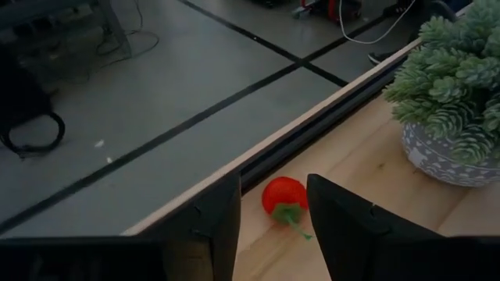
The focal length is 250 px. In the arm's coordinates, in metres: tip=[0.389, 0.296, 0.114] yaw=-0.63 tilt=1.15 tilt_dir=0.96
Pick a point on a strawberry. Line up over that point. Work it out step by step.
Strawberry: pixel (285, 205)
Where the gripper would land: (274, 279)
Error right in the picture ≈ 0.011 m
Error up in the picture ≈ 0.045 m
Picture right, in the arm's axes = (cos(yaw), sin(yaw)) = (cos(-0.63), sin(-0.63)) = (0.808, -0.589)
Picture up, in the arm's axes = (-sin(yaw), cos(yaw)) = (0.589, 0.808)
Move = error right × picture right + error up × picture up = 0.011 × (0.808, -0.589) + 0.045 × (0.589, 0.808) = (0.035, 0.030) m
New position = tip + move = (0.389, 0.296) + (0.035, 0.030) = (0.424, 0.326) m
Distance to move = √(0.035² + 0.030²) = 0.046 m
Lined up before the move (within 0.02 m)? 0.046 ≥ 0.02, so no
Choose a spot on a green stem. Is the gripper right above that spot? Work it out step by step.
Green stem: pixel (292, 222)
Where the gripper would land: (274, 279)
Error right in the picture ≈ 0.016 m
Error up in the picture ≈ 0.037 m
Picture right, in the arm's axes = (cos(yaw), sin(yaw)) = (cos(-0.63), sin(-0.63)) = (0.808, -0.589)
Picture up, in the arm's axes = (-sin(yaw), cos(yaw)) = (0.589, 0.808)
Move = error right × picture right + error up × picture up = 0.016 × (0.808, -0.589) + 0.037 × (0.589, 0.808) = (0.035, 0.020) m
New position = tip + move = (0.389, 0.296) + (0.035, 0.020) = (0.424, 0.316) m
Distance to move = √(0.035² + 0.020²) = 0.040 m
Lined up (within 0.02 m)? 0.040 ≥ 0.02, so no
